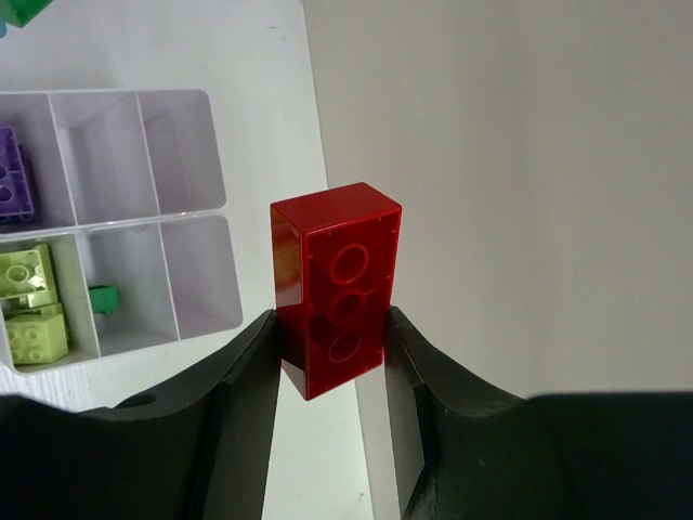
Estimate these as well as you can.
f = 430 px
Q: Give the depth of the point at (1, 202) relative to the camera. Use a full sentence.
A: The distance from the camera to the point at (1, 202) is 11.9 inches.
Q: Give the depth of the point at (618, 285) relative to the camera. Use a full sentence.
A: The distance from the camera to the point at (618, 285) is 15.8 inches.
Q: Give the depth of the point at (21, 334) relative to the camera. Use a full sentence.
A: The distance from the camera to the point at (21, 334) is 11.7 inches.
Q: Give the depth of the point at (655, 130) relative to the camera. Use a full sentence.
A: The distance from the camera to the point at (655, 130) is 14.3 inches.
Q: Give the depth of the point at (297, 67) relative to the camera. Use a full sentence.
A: The distance from the camera to the point at (297, 67) is 22.9 inches.
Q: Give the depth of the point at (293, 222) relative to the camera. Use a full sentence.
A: The distance from the camera to the point at (293, 222) is 4.3 inches.
